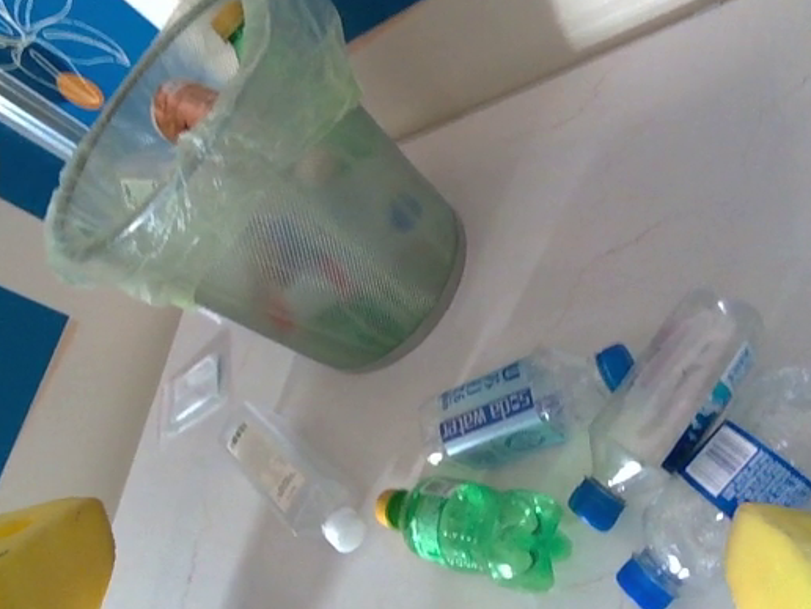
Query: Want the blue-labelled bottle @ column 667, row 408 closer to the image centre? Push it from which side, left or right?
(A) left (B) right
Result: B
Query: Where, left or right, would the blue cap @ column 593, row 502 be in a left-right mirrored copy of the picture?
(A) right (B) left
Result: B
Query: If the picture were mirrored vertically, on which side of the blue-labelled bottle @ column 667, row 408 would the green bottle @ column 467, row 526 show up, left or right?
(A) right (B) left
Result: B
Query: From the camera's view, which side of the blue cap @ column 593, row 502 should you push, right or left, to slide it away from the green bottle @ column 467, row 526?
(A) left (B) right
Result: A
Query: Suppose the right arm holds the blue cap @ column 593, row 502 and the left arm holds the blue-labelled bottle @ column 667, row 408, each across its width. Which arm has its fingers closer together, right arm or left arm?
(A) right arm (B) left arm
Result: A
